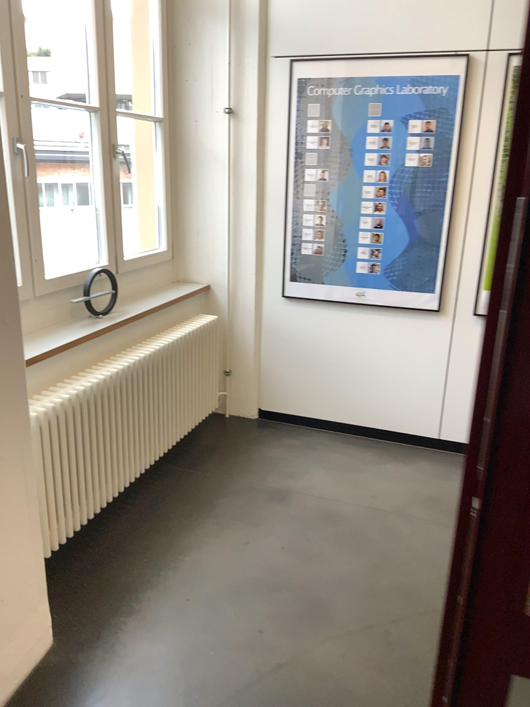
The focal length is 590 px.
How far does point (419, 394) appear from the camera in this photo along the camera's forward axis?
11.4 feet

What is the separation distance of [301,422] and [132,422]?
1.33 m

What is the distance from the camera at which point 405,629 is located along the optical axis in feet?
6.97

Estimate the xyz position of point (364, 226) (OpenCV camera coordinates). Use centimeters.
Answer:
(56, -66, 327)

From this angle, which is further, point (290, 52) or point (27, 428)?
point (290, 52)

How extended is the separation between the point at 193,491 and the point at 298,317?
1225mm

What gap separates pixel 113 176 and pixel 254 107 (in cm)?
92

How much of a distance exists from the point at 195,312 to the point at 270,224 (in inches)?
26.8

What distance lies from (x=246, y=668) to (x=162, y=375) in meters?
1.47

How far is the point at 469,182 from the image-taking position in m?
3.04

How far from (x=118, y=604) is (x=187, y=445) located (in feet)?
4.26

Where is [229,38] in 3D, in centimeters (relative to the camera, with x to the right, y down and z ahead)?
(-19, -169, 324)

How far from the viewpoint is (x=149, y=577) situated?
236cm

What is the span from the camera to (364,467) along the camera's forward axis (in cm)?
331

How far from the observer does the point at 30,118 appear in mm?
3566

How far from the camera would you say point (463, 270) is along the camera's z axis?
3174 mm

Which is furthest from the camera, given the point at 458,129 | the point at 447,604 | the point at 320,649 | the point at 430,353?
the point at 430,353

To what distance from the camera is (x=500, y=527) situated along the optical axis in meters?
0.68

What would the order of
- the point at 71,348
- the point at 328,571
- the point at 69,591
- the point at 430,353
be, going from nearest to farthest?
the point at 69,591 → the point at 328,571 → the point at 71,348 → the point at 430,353

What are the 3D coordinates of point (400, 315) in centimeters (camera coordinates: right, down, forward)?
(78, -18, 337)

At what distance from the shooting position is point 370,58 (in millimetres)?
3039

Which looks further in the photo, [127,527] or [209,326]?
[209,326]

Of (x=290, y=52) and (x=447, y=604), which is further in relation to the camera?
(x=290, y=52)
